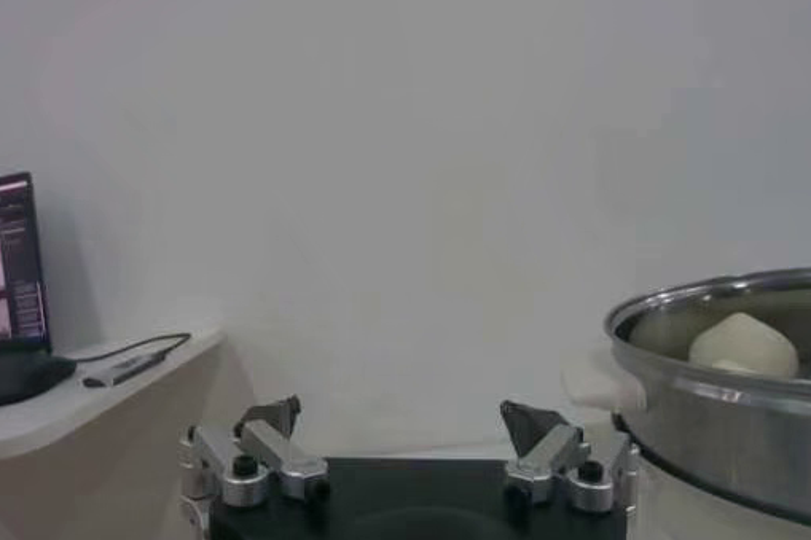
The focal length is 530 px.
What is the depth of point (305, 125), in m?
0.69
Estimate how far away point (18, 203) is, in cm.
74.2
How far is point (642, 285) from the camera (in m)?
0.66
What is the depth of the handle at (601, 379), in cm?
35.8
